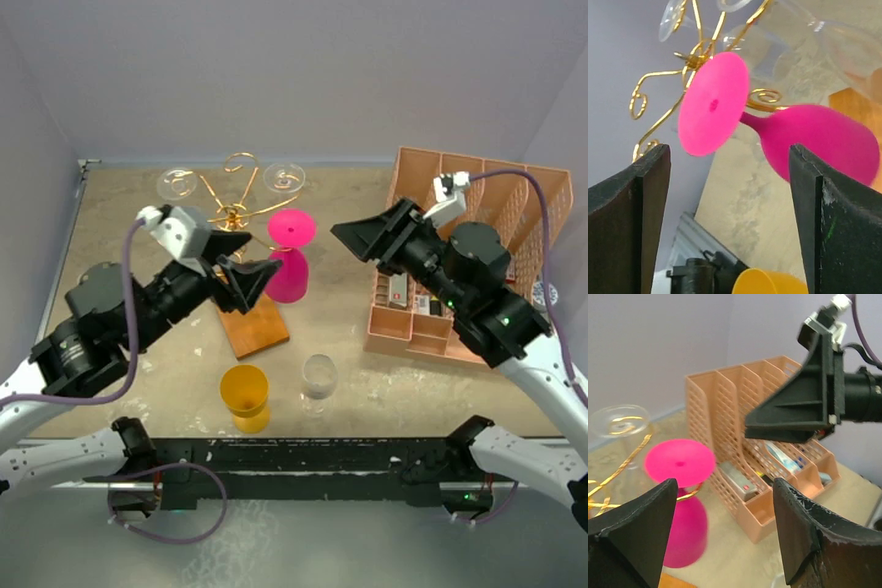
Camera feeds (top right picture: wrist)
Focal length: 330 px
Robot, how far forward along the approach axis is the bowl at column 822, row 141 from your fingertips?
A) 0.8 inches
B) 2.4 inches
C) 4.3 inches
D) 1.4 inches
=> B
Test item: indicate whether the bowl at column 822, row 141 is located left or right of the gripper.
A) left
B) right
=> B
